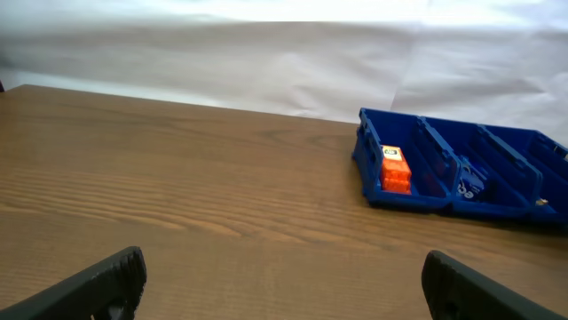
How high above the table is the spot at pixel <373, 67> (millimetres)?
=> 122mm
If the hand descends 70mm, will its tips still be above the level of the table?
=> Yes
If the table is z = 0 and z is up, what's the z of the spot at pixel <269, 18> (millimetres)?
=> 184mm
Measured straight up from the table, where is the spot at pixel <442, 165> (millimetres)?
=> 63mm
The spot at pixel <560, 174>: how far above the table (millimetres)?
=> 51mm
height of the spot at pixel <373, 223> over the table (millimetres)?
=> 0mm
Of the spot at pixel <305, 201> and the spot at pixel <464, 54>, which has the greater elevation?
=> The spot at pixel <464, 54>
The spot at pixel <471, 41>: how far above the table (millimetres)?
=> 191mm
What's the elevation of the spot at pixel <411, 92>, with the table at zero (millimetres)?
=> 83mm
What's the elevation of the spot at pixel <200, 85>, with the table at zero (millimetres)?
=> 42mm
